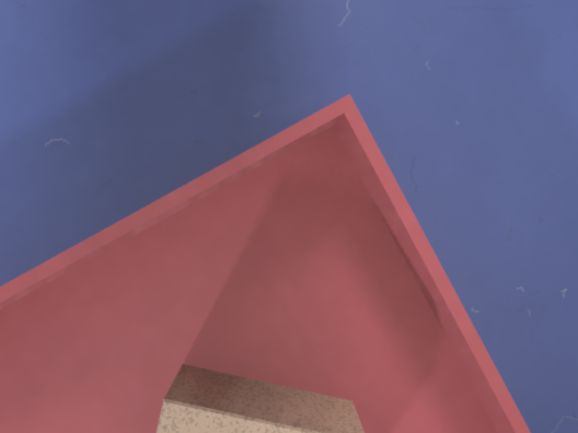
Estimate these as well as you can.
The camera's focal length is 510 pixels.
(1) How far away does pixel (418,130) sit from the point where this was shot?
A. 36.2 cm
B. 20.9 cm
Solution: B
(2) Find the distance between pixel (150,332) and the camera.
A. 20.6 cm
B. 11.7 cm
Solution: A
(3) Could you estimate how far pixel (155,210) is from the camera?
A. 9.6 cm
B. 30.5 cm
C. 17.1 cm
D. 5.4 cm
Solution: C
